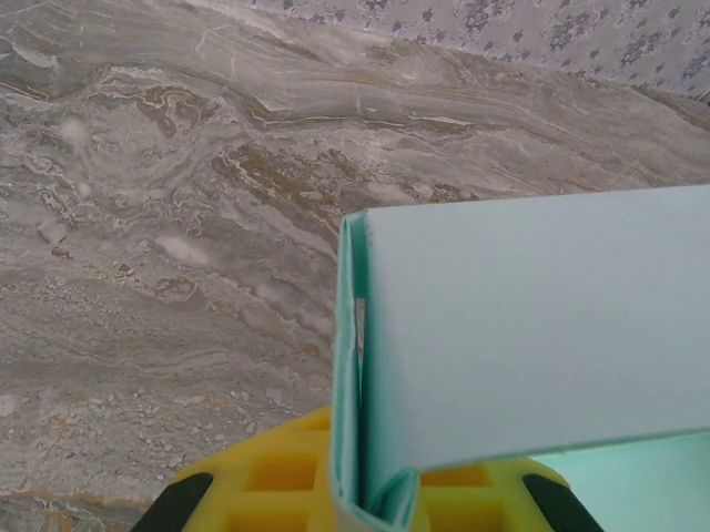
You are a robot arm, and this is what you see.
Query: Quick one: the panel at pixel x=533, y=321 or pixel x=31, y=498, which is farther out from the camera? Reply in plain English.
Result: Seen from the camera, of pixel x=31, y=498 and the panel at pixel x=533, y=321 the further one is pixel x=31, y=498.
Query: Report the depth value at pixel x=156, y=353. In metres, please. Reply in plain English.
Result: The z-distance from the camera to pixel x=156, y=353 is 0.233 metres.
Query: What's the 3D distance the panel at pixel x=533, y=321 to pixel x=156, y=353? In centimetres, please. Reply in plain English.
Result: The vector from the panel at pixel x=533, y=321 to pixel x=156, y=353 has a length of 21.4 centimetres.
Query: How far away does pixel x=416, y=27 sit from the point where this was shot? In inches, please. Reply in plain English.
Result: Pixel x=416, y=27 has a depth from the camera of 18.2 inches.
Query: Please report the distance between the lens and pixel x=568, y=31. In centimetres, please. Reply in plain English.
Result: Pixel x=568, y=31 lies at roughly 49.8 centimetres from the camera.
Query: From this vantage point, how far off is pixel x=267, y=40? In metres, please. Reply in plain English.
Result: The camera is separated from pixel x=267, y=40 by 0.380 metres.
